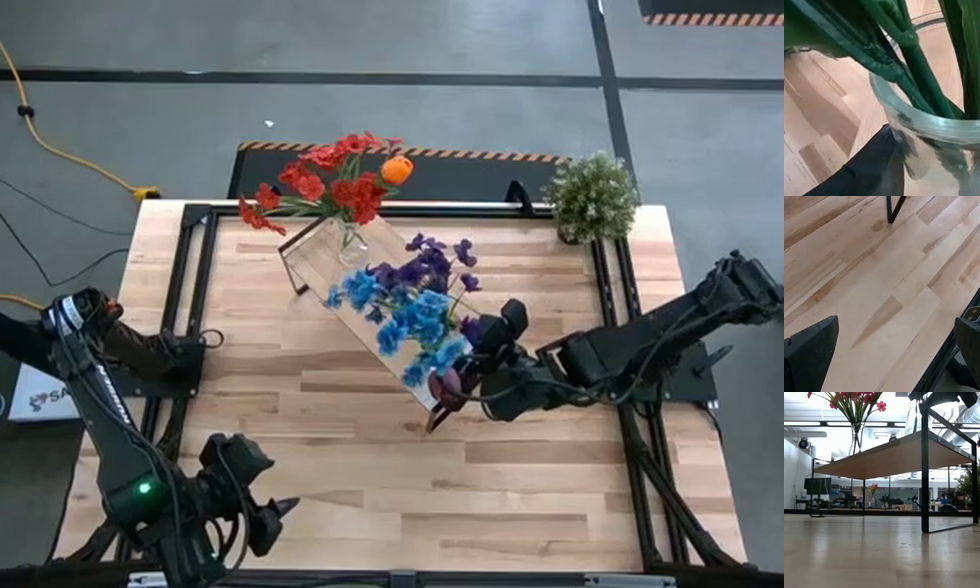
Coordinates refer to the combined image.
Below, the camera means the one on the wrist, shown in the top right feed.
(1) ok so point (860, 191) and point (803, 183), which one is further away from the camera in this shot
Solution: Point (803, 183).
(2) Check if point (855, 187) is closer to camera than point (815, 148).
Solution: Yep.
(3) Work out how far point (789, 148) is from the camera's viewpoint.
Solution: 44.9 cm.
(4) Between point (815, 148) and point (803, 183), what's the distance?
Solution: 4.9 cm.
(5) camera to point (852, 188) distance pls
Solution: 6.6 cm.
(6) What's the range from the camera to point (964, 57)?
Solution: 8.1 cm.
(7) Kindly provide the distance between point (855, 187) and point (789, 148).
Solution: 40.1 cm.
